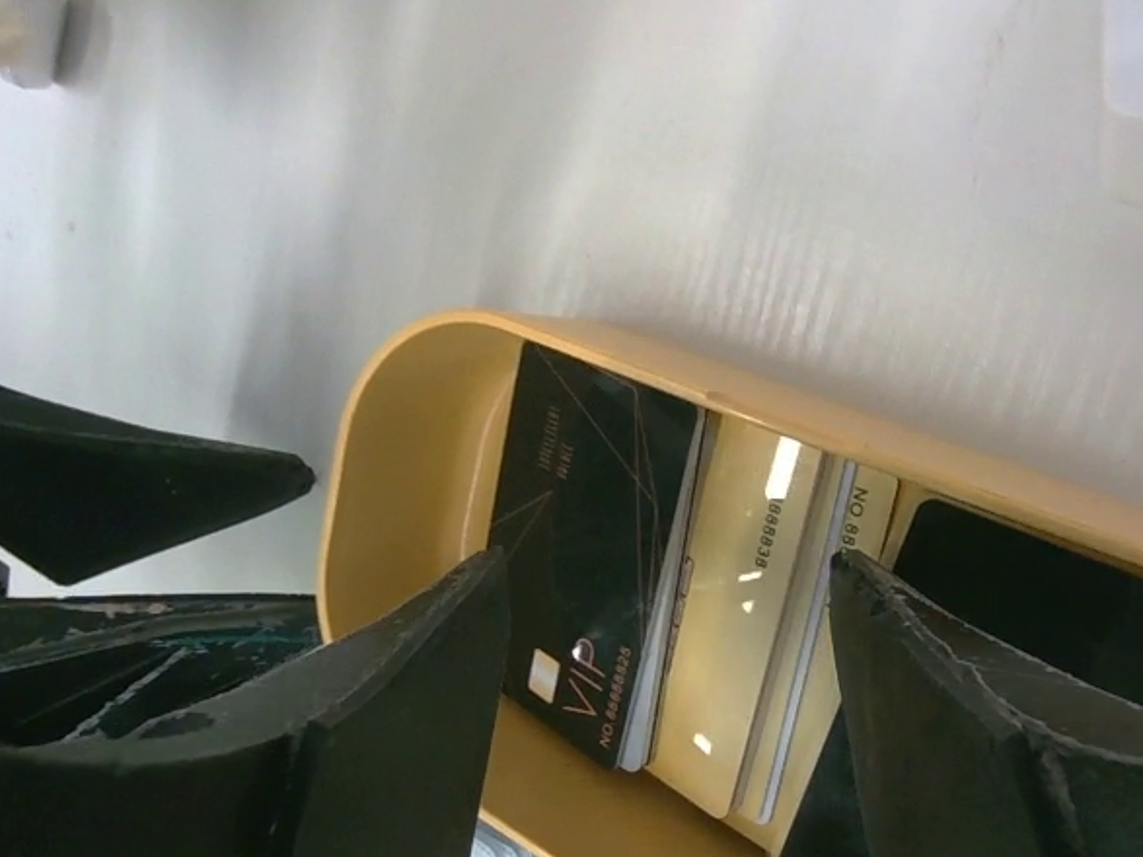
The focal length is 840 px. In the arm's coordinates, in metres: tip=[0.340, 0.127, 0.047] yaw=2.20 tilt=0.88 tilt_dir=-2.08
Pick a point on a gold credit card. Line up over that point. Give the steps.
Gold credit card: pixel (750, 515)
Where the gripper would land: (720, 541)
Offset right in the picture: about 0.006 m
Offset up in the picture: about 0.005 m
Picture right, in the arm's axes = (cos(yaw), sin(yaw)) = (cos(2.20), sin(2.20)) = (-0.589, 0.808)
Picture up, in the arm's axes = (-sin(yaw), cos(yaw)) = (-0.808, -0.589)
Move = offset right * picture right + offset up * picture up = 0.006 * (-0.589, 0.808) + 0.005 * (-0.808, -0.589) = (-0.008, 0.002) m
Target = tip + move = (0.340, 0.127) + (-0.008, 0.002) = (0.332, 0.129) m
Distance to move = sqrt((-0.008)^2 + 0.002^2) = 0.008 m
Already lined up (within 0.02 m)? 0.008 < 0.02, so yes
